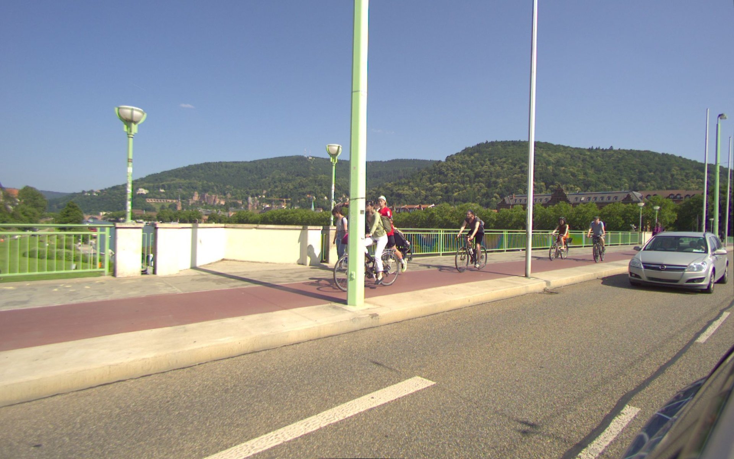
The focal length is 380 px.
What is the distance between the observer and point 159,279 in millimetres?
7782

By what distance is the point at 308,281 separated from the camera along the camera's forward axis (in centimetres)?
817

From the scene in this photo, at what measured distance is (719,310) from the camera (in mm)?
7113

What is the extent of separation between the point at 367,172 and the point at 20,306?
5329mm

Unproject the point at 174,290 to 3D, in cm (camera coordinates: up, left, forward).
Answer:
(-112, 333, 673)

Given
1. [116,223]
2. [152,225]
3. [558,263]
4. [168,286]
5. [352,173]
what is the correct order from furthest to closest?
[558,263], [152,225], [116,223], [168,286], [352,173]

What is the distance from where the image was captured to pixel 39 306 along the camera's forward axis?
5361 millimetres

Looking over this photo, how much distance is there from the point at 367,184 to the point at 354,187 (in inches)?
9.1

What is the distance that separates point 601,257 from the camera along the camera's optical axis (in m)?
16.5

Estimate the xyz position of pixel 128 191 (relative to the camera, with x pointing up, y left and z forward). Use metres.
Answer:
(0.70, 5.00, 8.12)

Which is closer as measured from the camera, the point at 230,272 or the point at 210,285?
the point at 210,285

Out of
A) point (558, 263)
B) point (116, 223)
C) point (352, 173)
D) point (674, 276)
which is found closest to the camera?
point (352, 173)

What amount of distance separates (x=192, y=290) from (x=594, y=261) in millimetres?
14248

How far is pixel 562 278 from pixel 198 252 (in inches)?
375

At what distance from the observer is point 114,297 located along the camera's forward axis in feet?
20.0

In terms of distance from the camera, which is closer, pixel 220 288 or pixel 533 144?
pixel 220 288

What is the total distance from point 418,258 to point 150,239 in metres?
8.51

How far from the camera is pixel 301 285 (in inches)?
304

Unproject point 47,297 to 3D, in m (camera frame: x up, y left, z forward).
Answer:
(-1.08, 4.93, 5.95)

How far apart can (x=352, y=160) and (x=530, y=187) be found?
6.07m

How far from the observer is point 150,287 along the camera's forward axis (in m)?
6.88

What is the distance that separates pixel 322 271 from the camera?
383 inches

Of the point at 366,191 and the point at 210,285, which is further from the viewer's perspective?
the point at 210,285
